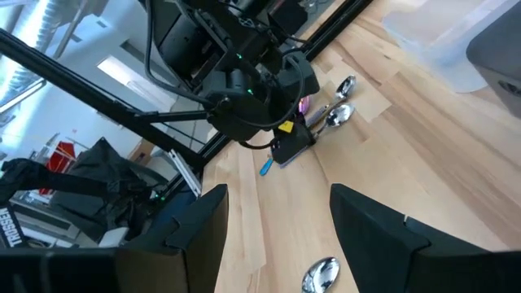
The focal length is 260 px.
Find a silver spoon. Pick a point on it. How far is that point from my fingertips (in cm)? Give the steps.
Where the fingertips would meet: at (283, 193), depth ≈ 10.9 cm
Silver spoon: at (321, 275), depth ≈ 30.8 cm
Forward = object depth − fingertip depth = 30.8 − 10.9 = 19.9 cm
Right of the fingertips ≈ 6.3 cm
Down from the fingertips ≈ 13.1 cm
Distance = √(forward² + right² + down²) = √(19.9² + 6.3² + 13.1²) = 24.6 cm
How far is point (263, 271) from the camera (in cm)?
38.5
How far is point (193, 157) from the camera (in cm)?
77.2
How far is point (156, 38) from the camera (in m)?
0.336
